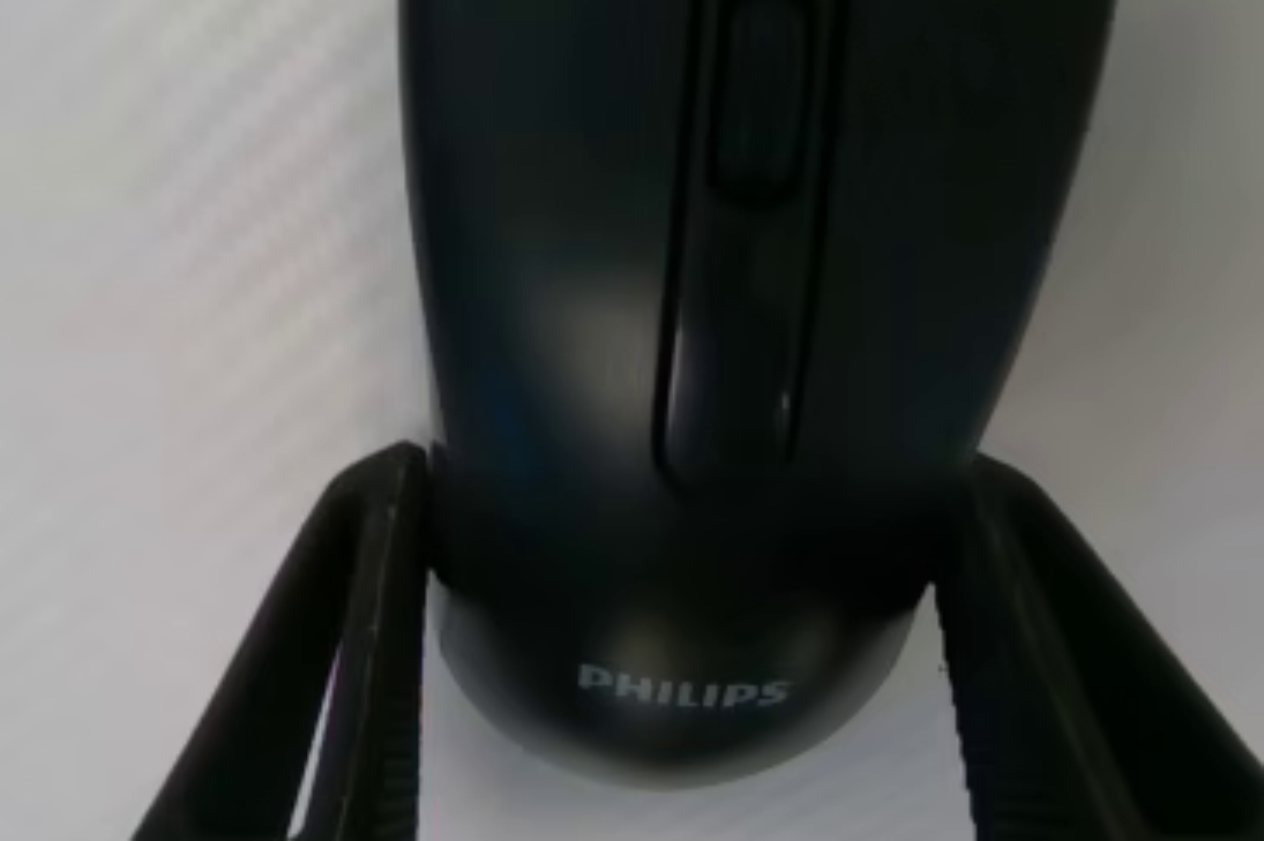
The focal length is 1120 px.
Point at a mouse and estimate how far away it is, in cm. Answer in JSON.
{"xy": [749, 102], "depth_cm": 8.4}
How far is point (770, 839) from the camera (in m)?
0.167
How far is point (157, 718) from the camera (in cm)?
15.7
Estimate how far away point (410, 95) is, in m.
0.092
